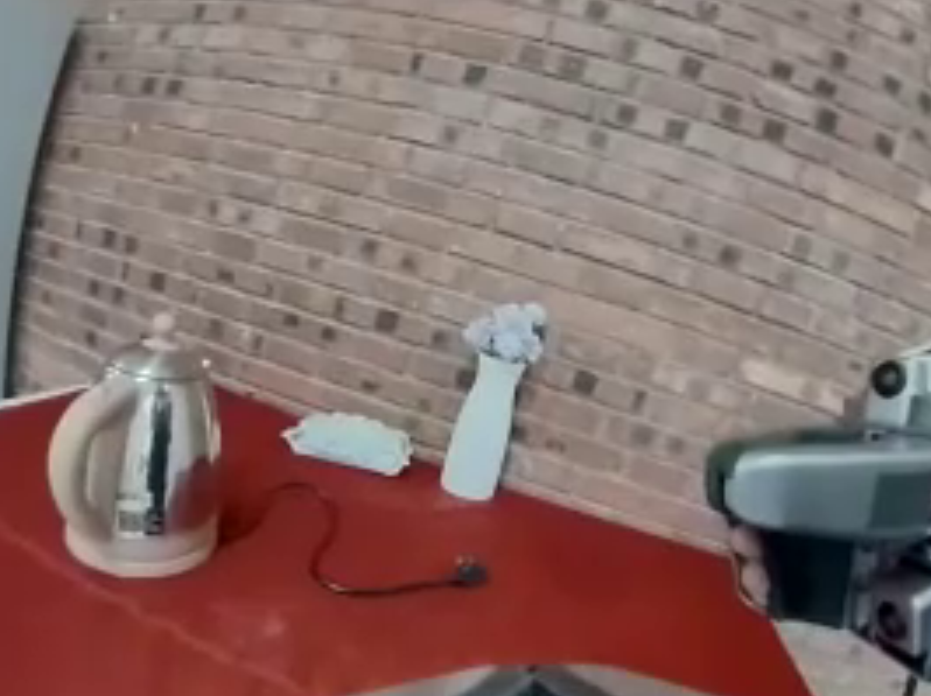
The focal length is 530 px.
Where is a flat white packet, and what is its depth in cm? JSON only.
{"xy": [348, 438], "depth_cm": 85.2}
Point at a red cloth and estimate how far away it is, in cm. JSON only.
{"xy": [204, 662], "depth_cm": 37.7}
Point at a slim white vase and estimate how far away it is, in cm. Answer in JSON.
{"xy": [484, 417], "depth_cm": 86.2}
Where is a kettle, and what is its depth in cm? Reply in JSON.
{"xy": [138, 459], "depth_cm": 41.8}
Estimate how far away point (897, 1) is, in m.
0.730
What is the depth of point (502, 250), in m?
0.913
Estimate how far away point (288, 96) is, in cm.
90.4
